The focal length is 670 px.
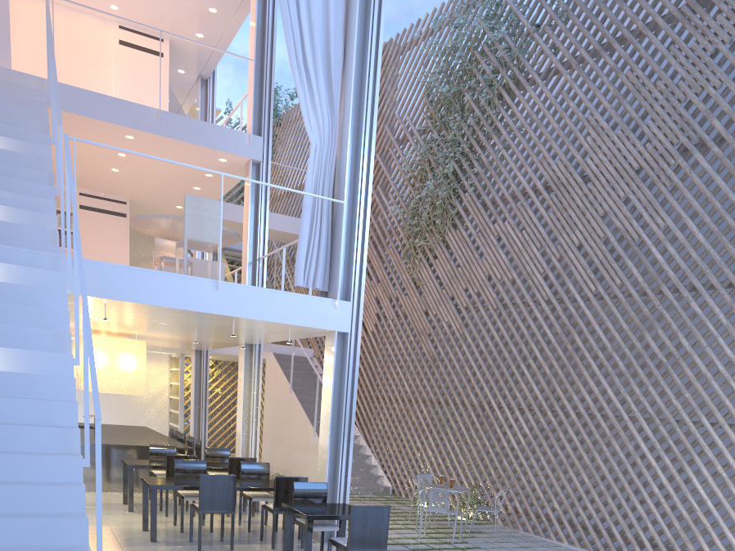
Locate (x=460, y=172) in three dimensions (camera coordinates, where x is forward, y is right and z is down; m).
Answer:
(6.27, 0.76, -0.76)

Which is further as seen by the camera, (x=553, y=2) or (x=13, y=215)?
(x=553, y=2)

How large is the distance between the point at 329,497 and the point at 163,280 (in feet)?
4.80

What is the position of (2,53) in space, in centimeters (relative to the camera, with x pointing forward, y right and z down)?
(550, -241, -133)

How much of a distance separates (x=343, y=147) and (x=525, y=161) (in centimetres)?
193

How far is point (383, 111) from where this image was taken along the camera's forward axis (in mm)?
7589

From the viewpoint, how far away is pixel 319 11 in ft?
14.2

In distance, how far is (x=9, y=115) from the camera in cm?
475

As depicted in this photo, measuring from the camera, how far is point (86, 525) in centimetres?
217

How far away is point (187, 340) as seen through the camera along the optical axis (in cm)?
598

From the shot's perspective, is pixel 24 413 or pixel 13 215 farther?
pixel 13 215

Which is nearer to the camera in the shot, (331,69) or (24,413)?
(24,413)

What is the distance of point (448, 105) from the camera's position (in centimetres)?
668

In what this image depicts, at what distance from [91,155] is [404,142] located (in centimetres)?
271

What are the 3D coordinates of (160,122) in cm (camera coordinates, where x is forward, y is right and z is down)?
(561, -145, -97)

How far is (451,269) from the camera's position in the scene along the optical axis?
6140 millimetres

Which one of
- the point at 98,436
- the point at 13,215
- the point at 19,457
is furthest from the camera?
the point at 13,215

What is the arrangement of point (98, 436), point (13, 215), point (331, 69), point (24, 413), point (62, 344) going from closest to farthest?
1. point (98, 436)
2. point (24, 413)
3. point (62, 344)
4. point (13, 215)
5. point (331, 69)

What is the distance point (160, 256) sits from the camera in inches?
185

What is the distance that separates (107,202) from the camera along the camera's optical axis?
7.29m

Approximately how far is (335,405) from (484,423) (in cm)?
182

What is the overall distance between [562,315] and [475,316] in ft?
3.07

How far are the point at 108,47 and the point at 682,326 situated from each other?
523 cm
